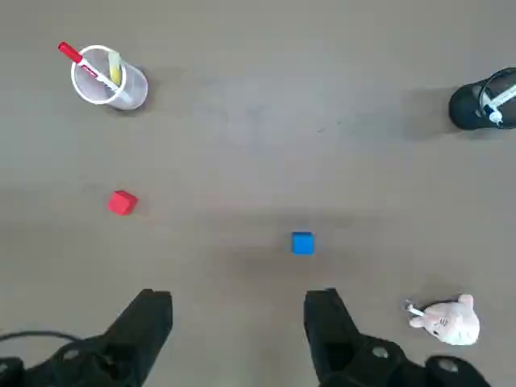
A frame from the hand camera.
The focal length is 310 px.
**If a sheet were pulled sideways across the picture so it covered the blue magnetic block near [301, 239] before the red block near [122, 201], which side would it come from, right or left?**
right

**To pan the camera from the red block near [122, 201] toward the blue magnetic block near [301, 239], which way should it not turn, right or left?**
left

